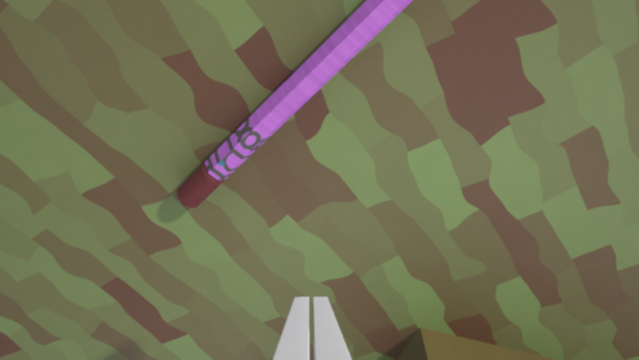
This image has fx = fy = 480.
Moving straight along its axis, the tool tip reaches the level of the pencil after 35 millimetres.
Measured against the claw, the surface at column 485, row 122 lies right.
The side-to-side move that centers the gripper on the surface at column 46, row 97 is 65 millimetres to the left.
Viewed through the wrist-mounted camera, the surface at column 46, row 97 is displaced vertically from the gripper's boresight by 27 millimetres up.
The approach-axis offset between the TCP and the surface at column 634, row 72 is 42 millimetres.
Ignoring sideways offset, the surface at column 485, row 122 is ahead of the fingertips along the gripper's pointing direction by 42 millimetres.
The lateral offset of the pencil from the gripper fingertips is 3 millimetres to the right.
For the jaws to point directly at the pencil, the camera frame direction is up.
